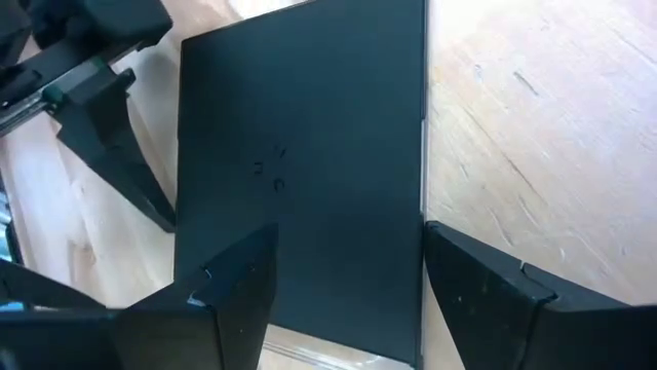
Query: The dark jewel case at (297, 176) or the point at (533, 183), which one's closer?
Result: the point at (533, 183)
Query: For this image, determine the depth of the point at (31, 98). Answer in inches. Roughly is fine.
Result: roughly 5 inches
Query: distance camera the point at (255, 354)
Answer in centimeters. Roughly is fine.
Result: roughly 8 centimeters
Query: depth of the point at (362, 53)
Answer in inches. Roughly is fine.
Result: roughly 5 inches
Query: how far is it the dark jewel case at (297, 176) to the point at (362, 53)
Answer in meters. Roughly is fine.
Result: roughly 0.05 meters
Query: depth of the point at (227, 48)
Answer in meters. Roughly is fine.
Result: roughly 0.16 meters
